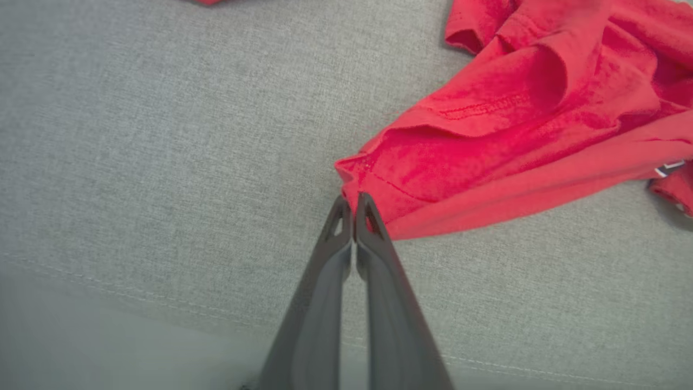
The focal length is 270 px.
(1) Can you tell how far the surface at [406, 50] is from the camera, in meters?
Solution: It's roughly 0.187 meters from the lens.
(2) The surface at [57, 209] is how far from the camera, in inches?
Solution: About 5.9 inches.
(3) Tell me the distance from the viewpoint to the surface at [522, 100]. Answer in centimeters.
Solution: The camera is 17.6 centimeters from the surface at [522, 100].
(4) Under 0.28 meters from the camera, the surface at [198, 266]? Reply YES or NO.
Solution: YES
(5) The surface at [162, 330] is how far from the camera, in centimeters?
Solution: Depth: 15.6 centimeters.
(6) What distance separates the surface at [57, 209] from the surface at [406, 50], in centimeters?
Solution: 24.5 centimeters or so.
